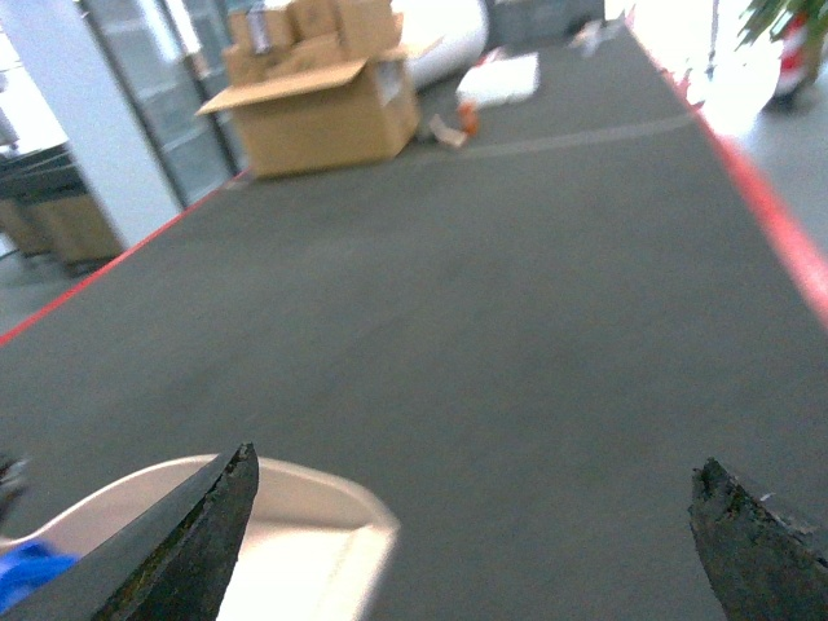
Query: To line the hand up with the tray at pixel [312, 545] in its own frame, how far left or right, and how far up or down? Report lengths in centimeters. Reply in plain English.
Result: The alignment correction needed for the tray at pixel [312, 545] in the gripper frame is 7.6 centimeters left and 19.2 centimeters down.
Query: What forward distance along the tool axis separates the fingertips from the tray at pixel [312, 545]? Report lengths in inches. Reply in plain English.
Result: In the pointing direction, the distance still to close between the jaws and the tray at pixel [312, 545] is 4.6 inches.
